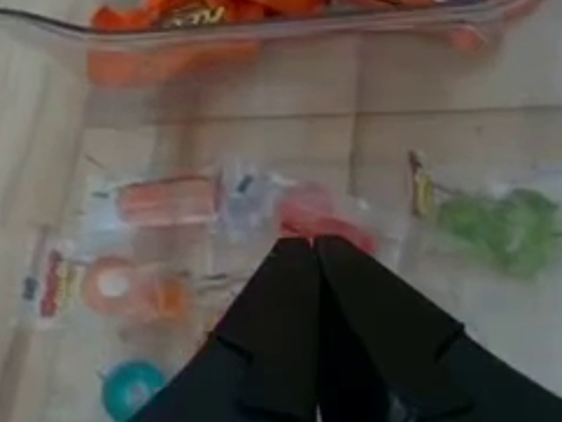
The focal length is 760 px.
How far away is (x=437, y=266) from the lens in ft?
0.929

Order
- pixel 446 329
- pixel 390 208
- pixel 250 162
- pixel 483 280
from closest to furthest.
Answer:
1. pixel 446 329
2. pixel 483 280
3. pixel 390 208
4. pixel 250 162

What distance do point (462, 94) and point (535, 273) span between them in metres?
0.077

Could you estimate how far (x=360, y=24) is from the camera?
32.3 centimetres

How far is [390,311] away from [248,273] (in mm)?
227

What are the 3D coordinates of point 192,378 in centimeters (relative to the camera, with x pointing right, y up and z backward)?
(-0.8, -1.5, -6.7)

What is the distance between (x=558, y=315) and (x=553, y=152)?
60mm

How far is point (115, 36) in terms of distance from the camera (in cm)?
33.2

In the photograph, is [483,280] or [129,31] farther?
[129,31]

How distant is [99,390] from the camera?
0.310 metres

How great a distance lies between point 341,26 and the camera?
327mm

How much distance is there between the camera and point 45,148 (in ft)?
1.204

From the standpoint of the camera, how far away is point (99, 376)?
0.313 meters

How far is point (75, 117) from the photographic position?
367 millimetres

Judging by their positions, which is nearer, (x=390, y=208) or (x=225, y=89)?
(x=390, y=208)

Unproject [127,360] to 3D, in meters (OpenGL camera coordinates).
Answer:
(-0.063, -0.061, -0.312)

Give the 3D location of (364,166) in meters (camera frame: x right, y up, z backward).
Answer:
(0.033, 0.018, -0.307)

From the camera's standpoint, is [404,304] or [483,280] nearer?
[404,304]

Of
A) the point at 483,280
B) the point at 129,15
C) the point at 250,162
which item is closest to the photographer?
the point at 483,280

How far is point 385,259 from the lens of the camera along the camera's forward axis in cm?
29.1

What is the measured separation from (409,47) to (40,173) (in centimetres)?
18.4

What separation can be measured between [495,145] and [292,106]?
3.43 inches

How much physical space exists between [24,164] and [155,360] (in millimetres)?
128
